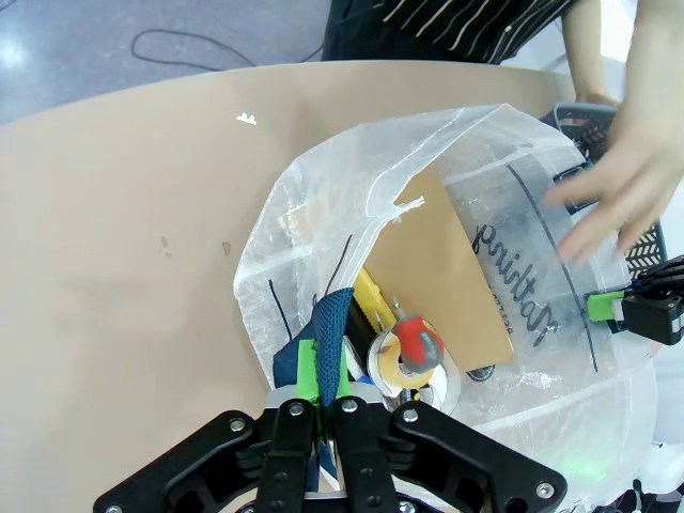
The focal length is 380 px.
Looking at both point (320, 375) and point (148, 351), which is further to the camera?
point (148, 351)

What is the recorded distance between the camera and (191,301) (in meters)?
0.34

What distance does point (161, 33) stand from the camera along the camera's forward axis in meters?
1.19

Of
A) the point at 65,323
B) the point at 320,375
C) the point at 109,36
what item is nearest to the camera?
the point at 320,375

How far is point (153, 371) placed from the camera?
318 mm

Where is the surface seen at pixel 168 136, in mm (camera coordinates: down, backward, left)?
(-141, -342, 182)

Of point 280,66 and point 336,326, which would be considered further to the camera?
point 280,66

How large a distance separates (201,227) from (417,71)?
1.110 feet

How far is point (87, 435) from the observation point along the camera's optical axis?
28.5 centimetres

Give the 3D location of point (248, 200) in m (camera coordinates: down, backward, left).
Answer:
(-0.075, -0.365, 0.099)

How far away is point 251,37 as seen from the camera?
1308 mm

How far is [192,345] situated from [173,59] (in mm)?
1347

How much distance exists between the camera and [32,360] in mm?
273

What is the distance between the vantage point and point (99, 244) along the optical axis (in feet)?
1.02

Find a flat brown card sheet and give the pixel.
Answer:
(445, 283)

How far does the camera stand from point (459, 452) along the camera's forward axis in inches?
3.54

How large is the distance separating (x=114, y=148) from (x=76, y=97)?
3.944ft

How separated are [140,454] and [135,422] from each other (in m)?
0.03
